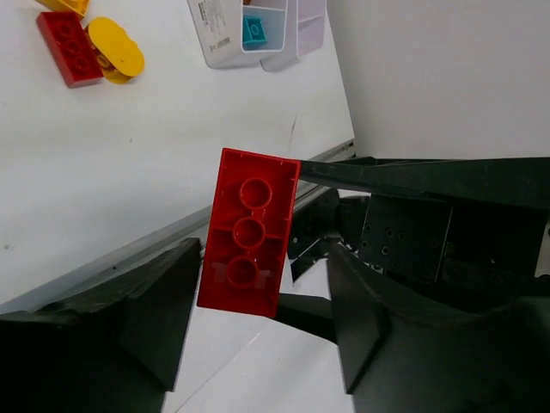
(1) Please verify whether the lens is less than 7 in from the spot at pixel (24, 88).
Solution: no
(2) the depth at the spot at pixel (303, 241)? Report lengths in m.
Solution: 0.602 m
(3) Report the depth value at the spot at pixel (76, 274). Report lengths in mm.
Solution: 338 mm
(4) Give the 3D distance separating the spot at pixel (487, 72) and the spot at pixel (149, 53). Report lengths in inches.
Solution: 23.7 in
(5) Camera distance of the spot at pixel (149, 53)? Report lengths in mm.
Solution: 407 mm
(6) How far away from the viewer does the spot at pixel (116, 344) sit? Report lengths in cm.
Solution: 7.0 cm
